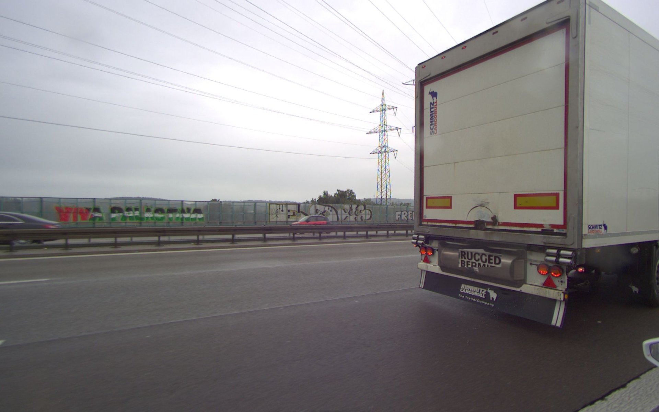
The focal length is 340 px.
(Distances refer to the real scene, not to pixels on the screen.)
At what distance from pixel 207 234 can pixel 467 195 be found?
12011 millimetres

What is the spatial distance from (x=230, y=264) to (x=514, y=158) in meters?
6.45

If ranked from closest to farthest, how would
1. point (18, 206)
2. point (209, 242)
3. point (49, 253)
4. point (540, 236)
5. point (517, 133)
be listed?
point (517, 133) → point (540, 236) → point (49, 253) → point (209, 242) → point (18, 206)

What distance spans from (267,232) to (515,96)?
13.1 m

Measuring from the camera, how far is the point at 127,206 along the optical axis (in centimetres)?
2891

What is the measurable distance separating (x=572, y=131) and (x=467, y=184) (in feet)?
4.50

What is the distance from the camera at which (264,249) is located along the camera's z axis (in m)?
10.9

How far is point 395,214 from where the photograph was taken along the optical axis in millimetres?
4539

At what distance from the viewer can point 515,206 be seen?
3367 millimetres

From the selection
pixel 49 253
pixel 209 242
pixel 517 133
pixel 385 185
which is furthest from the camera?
pixel 209 242

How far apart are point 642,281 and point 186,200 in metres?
32.1

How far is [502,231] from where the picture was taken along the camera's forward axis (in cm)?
341

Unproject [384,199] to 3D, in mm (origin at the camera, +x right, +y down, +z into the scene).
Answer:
(752, -124, 4810)

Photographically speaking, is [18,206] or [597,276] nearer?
[597,276]

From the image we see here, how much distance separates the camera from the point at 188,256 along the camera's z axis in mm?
9216

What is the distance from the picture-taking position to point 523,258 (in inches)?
129

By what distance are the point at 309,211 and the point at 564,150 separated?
3447cm

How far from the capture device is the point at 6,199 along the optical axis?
25077 millimetres

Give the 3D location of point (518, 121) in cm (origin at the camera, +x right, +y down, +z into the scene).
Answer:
(182, -81, 330)

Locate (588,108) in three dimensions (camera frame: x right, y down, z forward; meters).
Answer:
(3.03, -1.14, 3.99)

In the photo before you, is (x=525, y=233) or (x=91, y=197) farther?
(x=91, y=197)

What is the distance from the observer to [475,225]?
356cm

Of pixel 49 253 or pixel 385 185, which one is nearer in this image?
pixel 385 185
